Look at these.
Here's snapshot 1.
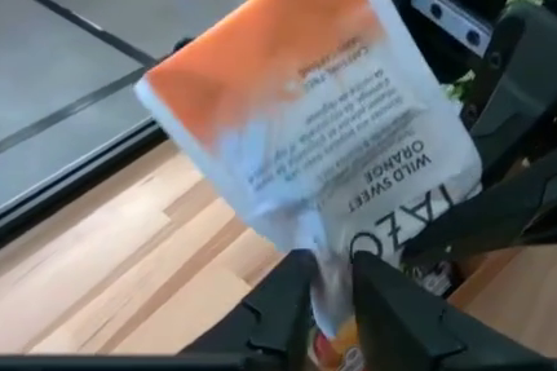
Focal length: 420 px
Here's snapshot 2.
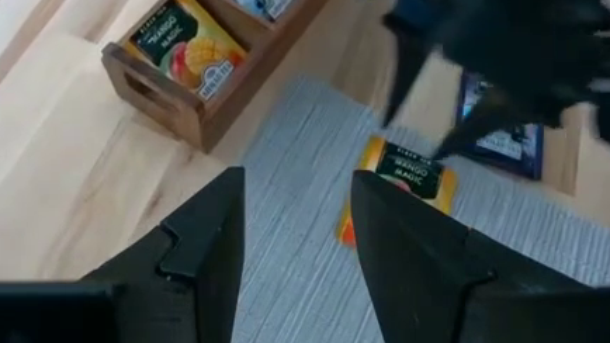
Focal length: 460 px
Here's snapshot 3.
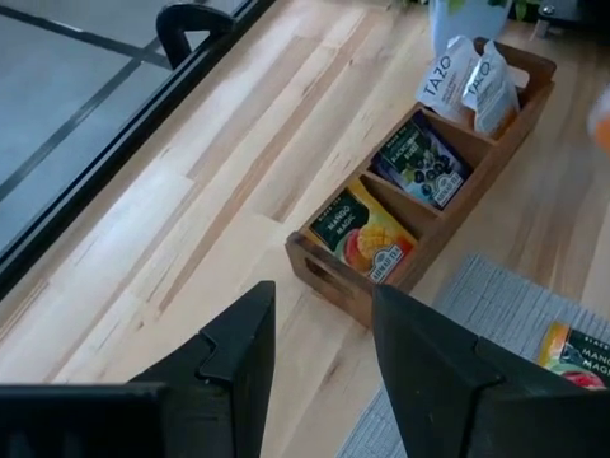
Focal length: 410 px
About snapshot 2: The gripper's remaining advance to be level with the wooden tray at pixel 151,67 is 6.4 in.
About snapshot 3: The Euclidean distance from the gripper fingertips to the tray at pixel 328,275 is 6.5 in.
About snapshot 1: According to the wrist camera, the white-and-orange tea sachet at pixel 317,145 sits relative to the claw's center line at 1.3 in up.
